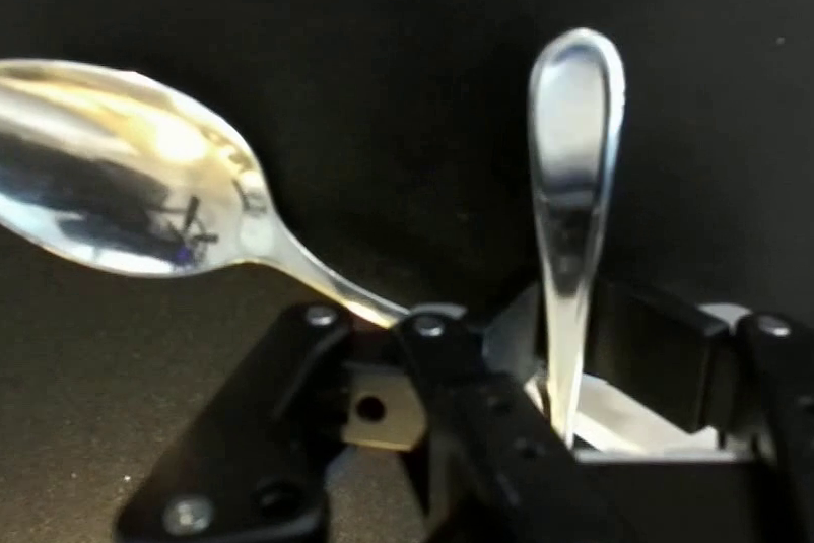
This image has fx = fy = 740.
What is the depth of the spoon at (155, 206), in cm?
14.2
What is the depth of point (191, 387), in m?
0.17
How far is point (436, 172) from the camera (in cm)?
15.5
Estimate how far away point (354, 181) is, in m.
0.16
